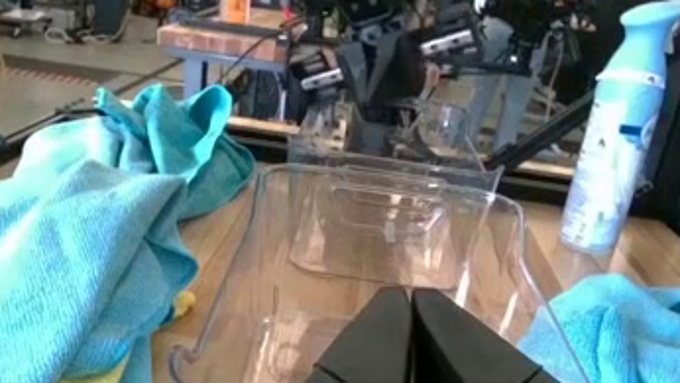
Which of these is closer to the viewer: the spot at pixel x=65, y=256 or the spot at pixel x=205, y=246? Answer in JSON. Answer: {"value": "spot at pixel x=65, y=256"}
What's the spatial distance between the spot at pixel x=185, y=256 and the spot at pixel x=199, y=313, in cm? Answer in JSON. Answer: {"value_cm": 5.8}
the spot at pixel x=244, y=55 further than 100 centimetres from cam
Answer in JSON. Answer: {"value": true}
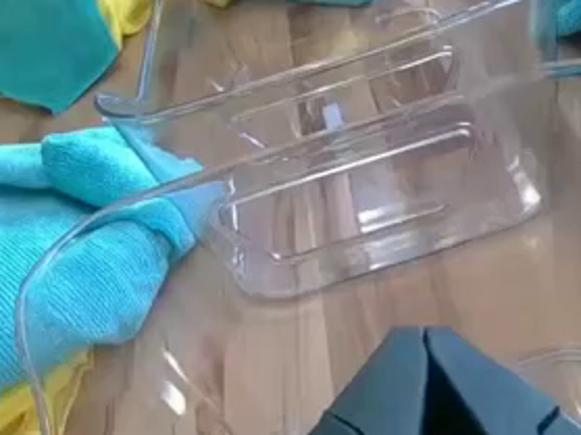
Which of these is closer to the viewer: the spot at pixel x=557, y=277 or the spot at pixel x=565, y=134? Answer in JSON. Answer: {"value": "spot at pixel x=557, y=277"}
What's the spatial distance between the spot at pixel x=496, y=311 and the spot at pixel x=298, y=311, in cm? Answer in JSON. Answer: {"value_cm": 8.3}
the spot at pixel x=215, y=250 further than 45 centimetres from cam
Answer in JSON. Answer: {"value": false}
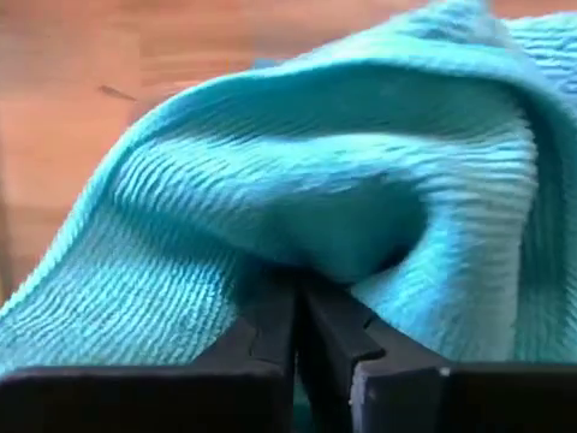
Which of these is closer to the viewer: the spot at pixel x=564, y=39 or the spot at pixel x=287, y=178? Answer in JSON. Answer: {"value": "spot at pixel x=287, y=178"}
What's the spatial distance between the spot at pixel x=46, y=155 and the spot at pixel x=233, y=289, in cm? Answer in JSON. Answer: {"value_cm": 12.5}
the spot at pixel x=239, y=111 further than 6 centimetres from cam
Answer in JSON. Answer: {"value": true}
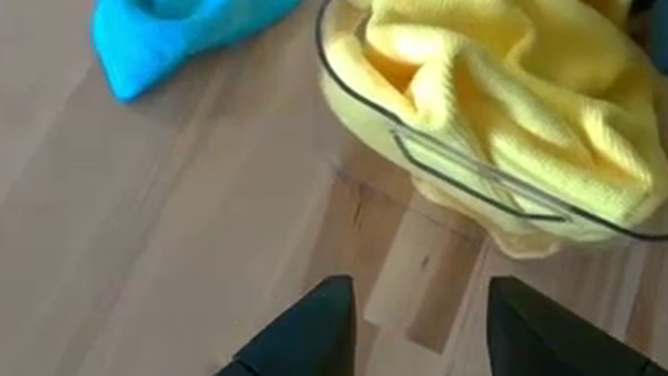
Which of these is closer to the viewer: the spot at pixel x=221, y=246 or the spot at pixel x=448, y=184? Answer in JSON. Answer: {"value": "spot at pixel x=448, y=184"}
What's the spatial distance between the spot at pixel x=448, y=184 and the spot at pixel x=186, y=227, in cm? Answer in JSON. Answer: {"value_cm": 13.0}
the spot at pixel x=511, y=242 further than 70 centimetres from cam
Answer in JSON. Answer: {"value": false}
